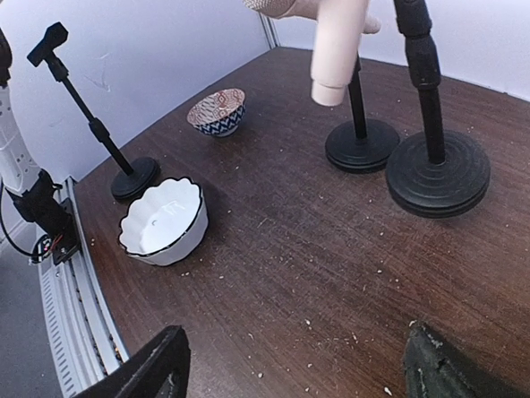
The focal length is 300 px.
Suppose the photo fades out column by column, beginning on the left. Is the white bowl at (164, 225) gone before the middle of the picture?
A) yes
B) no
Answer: A
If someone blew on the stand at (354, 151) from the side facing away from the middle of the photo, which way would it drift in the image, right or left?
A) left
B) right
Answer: A
